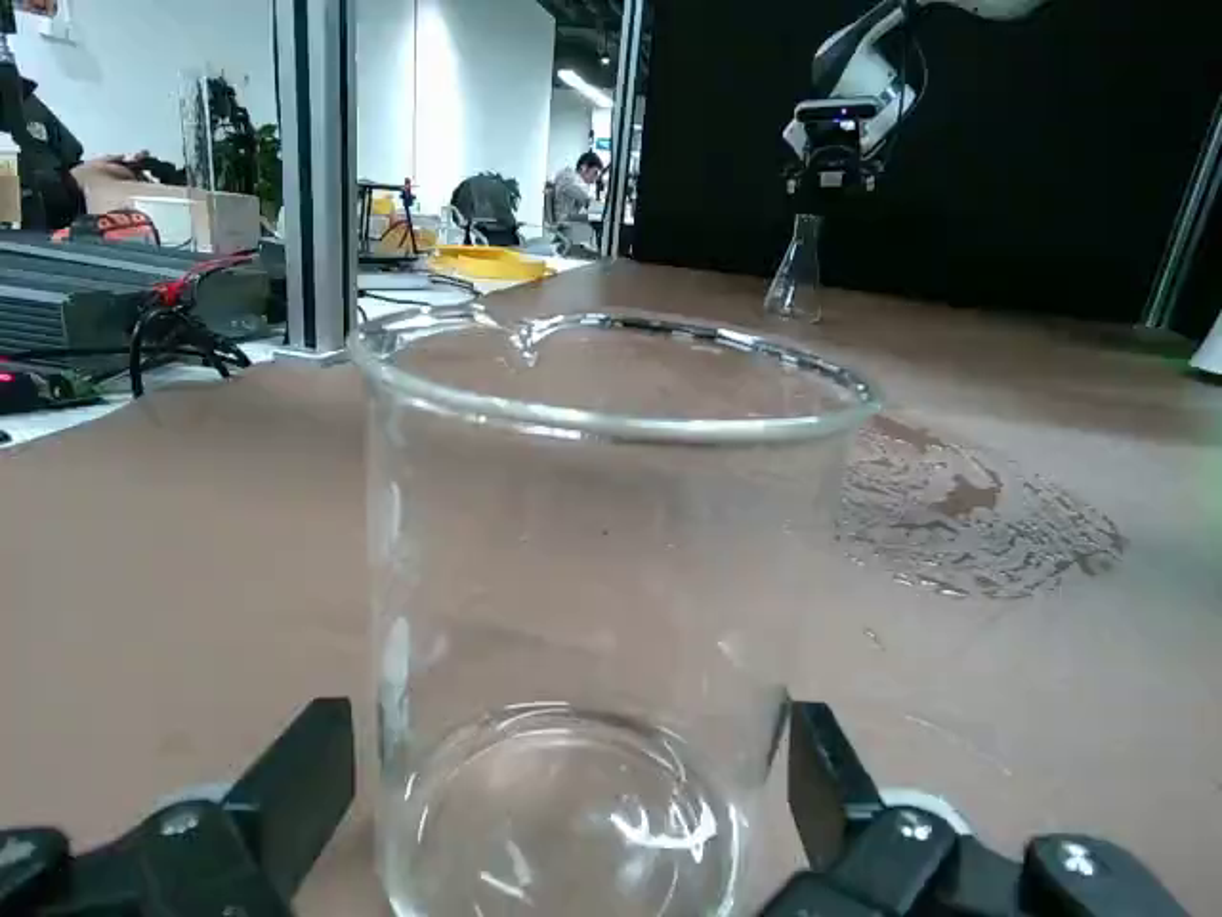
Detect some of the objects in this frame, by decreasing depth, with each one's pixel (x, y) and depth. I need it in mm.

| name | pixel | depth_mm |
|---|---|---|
| yellow plastic tray | [482, 262] | 1224 |
| cardboard box | [203, 220] | 996 |

